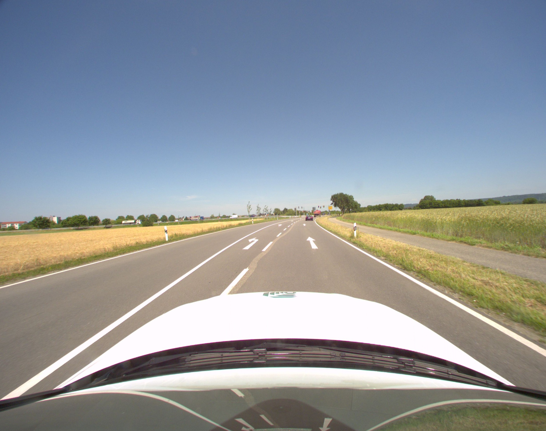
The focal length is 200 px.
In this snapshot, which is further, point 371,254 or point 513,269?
point 371,254

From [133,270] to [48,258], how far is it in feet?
42.3

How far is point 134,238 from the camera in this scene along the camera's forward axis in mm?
22826

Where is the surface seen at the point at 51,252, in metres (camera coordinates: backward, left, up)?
(-14.06, 15.53, -2.58)

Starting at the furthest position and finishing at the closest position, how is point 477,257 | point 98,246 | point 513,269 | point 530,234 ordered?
point 98,246
point 530,234
point 477,257
point 513,269

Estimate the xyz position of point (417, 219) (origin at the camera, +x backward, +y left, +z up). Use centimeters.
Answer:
(-1722, -1186, -43)

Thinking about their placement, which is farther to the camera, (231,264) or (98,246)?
(98,246)

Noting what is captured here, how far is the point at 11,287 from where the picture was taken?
4577 mm

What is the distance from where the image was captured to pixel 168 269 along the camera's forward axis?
19.5 feet

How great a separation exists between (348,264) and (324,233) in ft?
32.7

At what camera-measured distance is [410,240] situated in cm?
1094

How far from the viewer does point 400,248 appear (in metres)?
7.84

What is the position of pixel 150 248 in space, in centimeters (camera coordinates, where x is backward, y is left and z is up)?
(-1041, 643, -169)

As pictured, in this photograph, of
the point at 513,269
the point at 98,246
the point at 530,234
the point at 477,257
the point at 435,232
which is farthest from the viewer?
the point at 98,246

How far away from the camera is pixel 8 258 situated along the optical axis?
39.0ft

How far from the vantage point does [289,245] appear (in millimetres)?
9772

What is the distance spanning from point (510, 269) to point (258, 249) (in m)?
7.72

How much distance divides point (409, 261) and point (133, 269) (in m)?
8.02

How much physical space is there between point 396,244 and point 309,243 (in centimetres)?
394

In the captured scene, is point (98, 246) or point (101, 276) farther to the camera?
point (98, 246)

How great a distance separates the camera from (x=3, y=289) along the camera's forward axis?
4.47 meters

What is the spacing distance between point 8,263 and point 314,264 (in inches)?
641

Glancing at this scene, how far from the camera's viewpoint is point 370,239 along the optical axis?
36.7 ft
